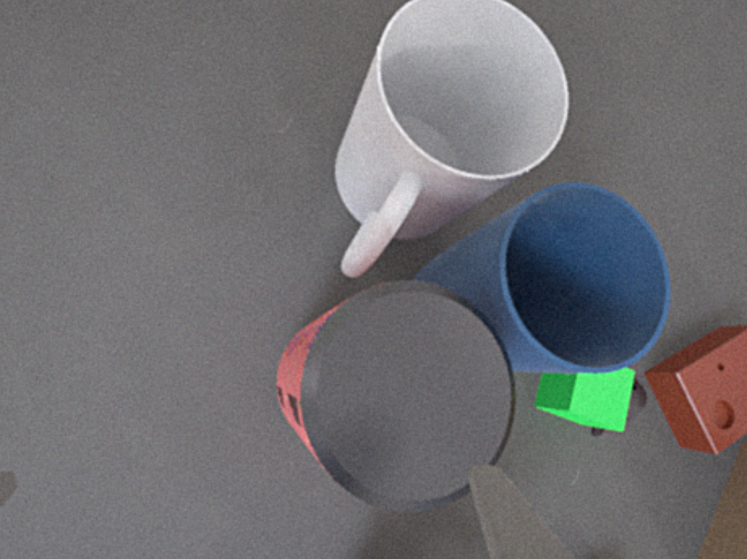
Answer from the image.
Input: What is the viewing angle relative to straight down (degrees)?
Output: 17 degrees.
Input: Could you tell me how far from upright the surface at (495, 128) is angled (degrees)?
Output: 1 degree.
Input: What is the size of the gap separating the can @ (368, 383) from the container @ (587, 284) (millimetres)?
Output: 12 mm.
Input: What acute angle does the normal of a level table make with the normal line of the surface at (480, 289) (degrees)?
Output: 90 degrees.
